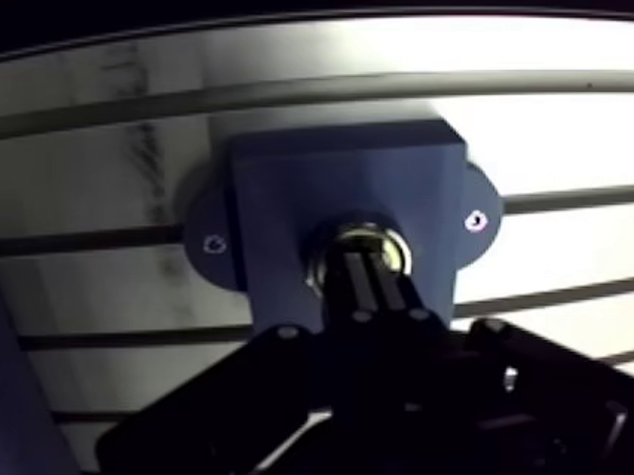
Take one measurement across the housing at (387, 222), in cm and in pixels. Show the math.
Physical size ≈ 11.8 cm
Endpoints: (184, 237), (501, 215)
Size in pixels = √((501 - 184)² + (237 - 215)²) = 318 px
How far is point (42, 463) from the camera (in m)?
0.274
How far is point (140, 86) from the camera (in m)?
0.185
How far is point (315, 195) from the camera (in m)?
0.179
